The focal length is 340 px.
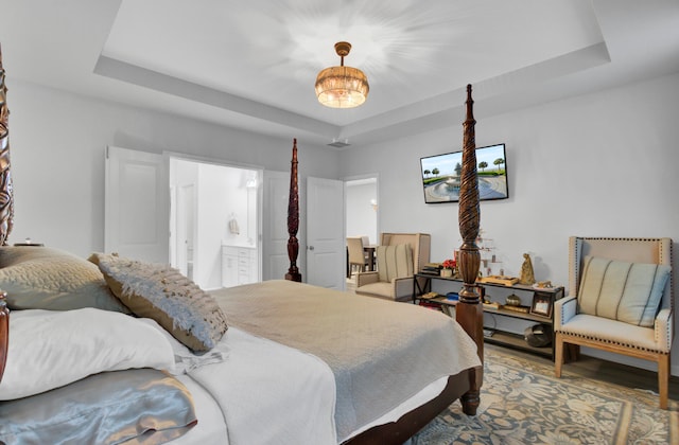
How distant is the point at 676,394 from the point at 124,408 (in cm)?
361

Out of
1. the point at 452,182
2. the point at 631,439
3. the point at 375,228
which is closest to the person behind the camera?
the point at 631,439

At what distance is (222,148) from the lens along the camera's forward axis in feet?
14.7

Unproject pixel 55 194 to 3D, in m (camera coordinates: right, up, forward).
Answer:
(-2.69, 0.27, 3.23)

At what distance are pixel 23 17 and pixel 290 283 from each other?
8.38 ft

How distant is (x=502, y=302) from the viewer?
3865 mm

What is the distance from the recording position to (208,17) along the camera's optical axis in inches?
95.3

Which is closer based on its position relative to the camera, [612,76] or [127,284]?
[127,284]

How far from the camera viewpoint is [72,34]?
7.72 ft

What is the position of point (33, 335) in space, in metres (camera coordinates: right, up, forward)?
(-0.75, -0.28, 0.83)

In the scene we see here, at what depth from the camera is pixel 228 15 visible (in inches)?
94.3

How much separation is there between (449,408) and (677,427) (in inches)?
54.2

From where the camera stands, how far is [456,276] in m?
4.03

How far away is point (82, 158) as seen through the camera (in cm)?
340

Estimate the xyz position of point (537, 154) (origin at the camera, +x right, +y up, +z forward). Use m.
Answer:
(2.14, 0.74, 3.70)

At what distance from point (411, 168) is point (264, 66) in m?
2.53

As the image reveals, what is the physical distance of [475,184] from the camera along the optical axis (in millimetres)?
2258

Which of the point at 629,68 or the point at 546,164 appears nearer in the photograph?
the point at 629,68

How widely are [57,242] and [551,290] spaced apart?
4684 millimetres

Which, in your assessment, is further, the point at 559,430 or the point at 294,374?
the point at 559,430

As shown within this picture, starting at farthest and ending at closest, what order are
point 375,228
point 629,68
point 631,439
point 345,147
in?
point 375,228 > point 345,147 > point 629,68 > point 631,439

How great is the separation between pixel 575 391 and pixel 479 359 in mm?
1176

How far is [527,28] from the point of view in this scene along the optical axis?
2.55m
